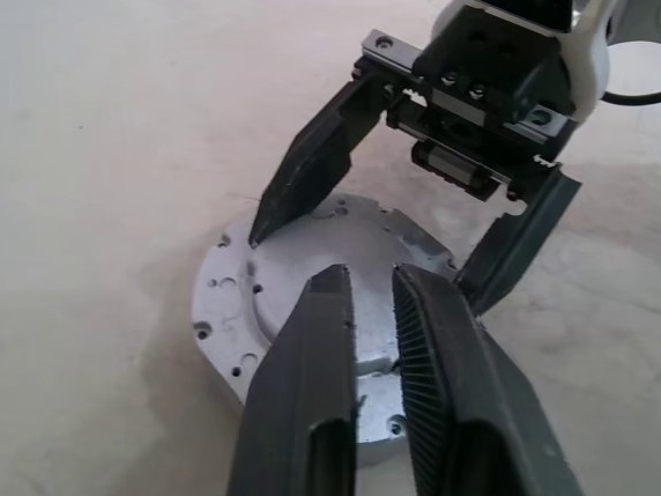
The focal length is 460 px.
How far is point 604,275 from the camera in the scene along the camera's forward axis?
0.198 metres

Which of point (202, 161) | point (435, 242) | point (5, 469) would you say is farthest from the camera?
point (202, 161)

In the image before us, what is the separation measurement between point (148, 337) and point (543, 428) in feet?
0.445

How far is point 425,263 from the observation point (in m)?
0.163

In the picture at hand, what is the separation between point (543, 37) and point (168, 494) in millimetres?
171

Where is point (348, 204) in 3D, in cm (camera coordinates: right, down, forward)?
(0.7, -1.7, 18.1)

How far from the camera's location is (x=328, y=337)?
0.070 meters

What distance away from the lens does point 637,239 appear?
21.4 centimetres

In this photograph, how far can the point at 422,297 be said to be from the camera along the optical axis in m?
0.078

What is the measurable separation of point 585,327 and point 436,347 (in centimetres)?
14.4

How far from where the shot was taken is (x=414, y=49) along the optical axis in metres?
0.150

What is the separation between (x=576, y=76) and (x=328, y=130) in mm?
81

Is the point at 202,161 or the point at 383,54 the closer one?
the point at 383,54

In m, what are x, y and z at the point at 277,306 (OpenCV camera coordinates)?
(-0.016, 0.019, 0.143)

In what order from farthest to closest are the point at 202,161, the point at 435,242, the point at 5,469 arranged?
the point at 202,161 > the point at 435,242 > the point at 5,469

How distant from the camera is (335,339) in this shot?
70 millimetres

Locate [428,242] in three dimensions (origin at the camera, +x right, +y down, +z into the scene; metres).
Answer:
(0.037, -0.002, 0.171)

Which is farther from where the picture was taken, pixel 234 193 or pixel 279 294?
pixel 234 193

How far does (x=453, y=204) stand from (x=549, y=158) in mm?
77

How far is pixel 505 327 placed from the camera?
0.177 meters

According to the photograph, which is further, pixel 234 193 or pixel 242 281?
pixel 234 193

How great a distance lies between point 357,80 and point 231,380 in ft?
0.353

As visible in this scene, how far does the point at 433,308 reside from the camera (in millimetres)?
74
